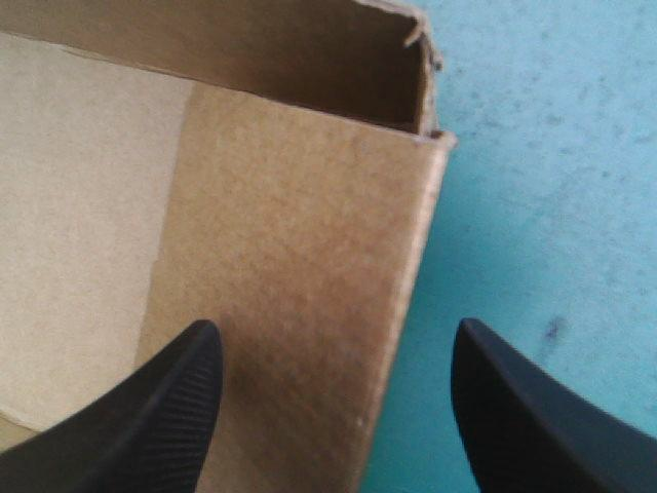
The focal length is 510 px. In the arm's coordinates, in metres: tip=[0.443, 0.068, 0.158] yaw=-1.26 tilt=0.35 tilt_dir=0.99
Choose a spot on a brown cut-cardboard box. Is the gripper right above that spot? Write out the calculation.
Brown cut-cardboard box: at (299, 205)
Going straight down, the gripper lands at: (332, 355)
Offset right in the image ~ -0.007 m
Offset up in the image ~ 0.037 m
Image right, in the arm's axes = (cos(yaw), sin(yaw)) = (cos(-1.26), sin(-1.26)) = (0.306, -0.952)
Image up, in the arm's axes = (-sin(yaw), cos(yaw)) = (0.952, 0.306)
Move = offset right * image right + offset up * image up = -0.007 * (0.306, -0.952) + 0.037 * (0.952, 0.306) = (0.033, 0.018) m
Goal = tip + move = (0.443, 0.068) + (0.033, 0.018) = (0.476, 0.086) m
Length of the move = sqrt(0.033**2 + 0.018**2) = 0.038 m
Lined up (within 0.02 m)? 0.038 >= 0.02, so no
